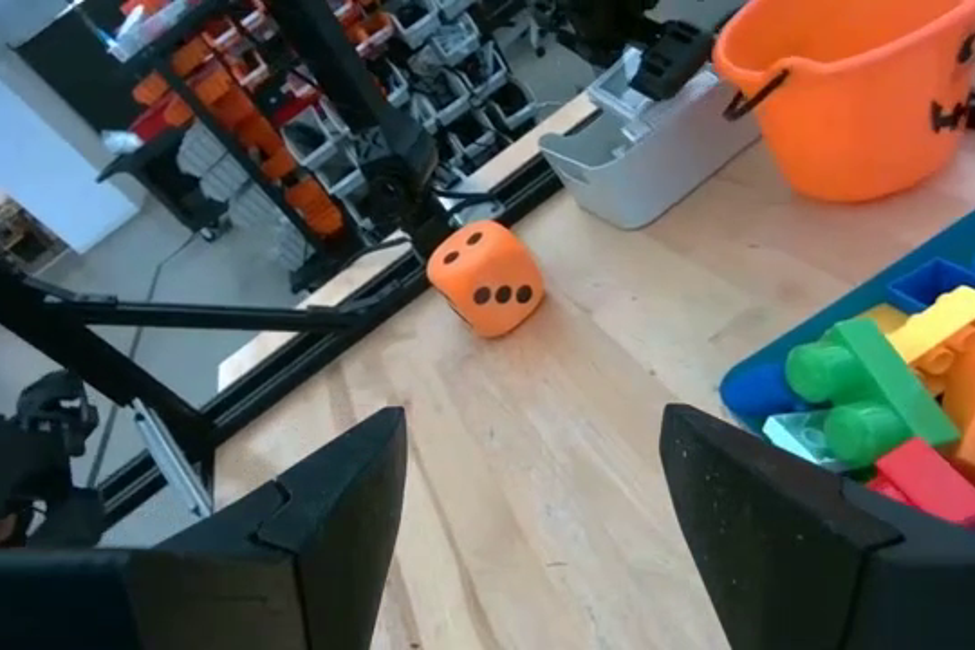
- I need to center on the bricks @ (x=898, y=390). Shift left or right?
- right
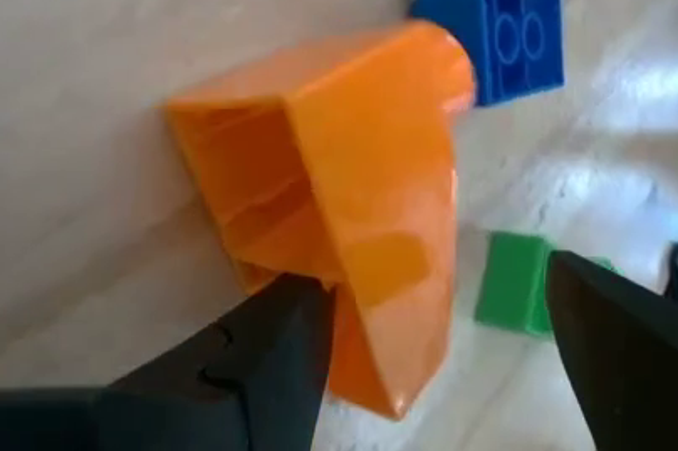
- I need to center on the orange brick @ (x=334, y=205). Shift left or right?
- left
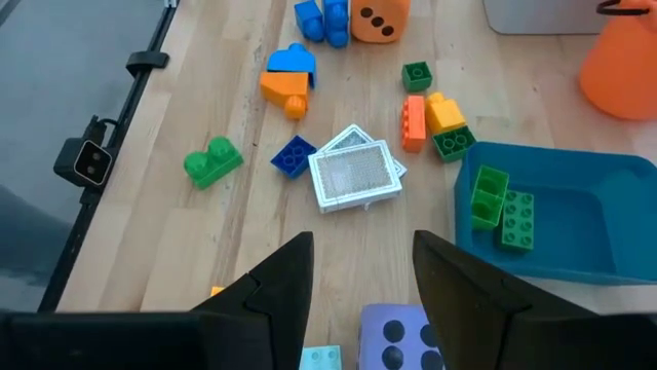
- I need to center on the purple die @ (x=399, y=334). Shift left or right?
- right
